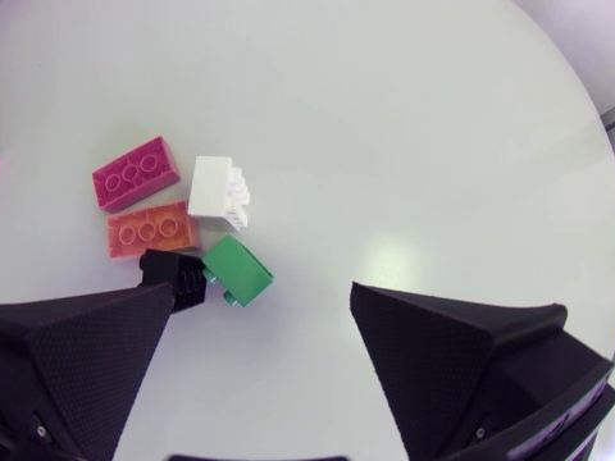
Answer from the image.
(1) What distance is the spot at pixel <277, 264> from the camera at? I need it in mm. Digits only.
Solution: 196
(2) Is it more than 100mm from the camera to the spot at pixel <208, 232>? (Y/N)
Solution: Y.
(3) Calculate the distance from the green brick seen at <238, 270> to the spot at pixel <18, 227>. I need it in mm. Digits only.
Solution: 247
